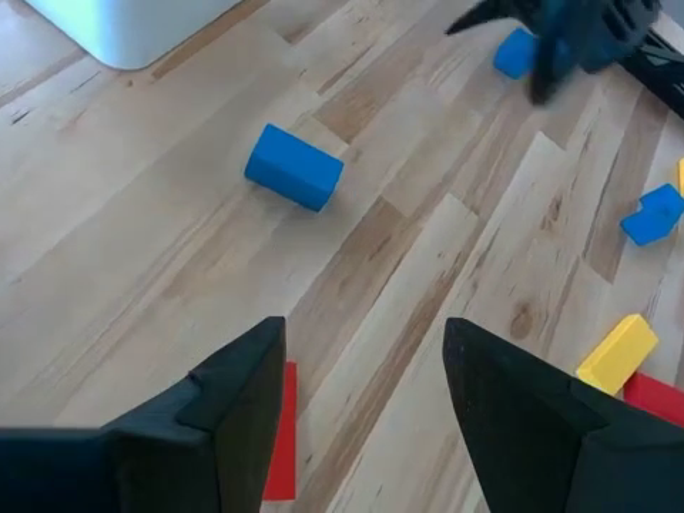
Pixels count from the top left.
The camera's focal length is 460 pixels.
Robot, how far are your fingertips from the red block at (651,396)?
roughly 37.7 centimeters
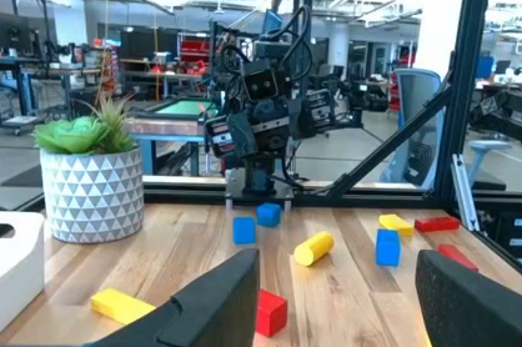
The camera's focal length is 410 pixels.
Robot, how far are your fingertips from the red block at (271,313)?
roughly 30.2 centimeters
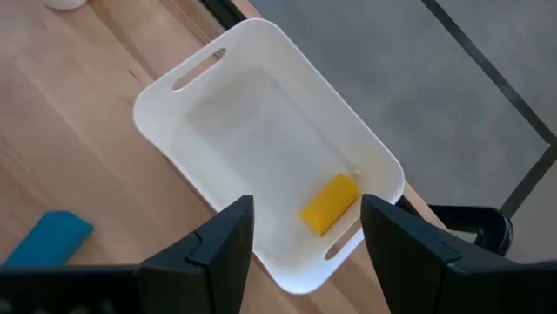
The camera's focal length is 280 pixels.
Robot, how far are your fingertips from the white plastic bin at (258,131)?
roughly 20.1 centimeters
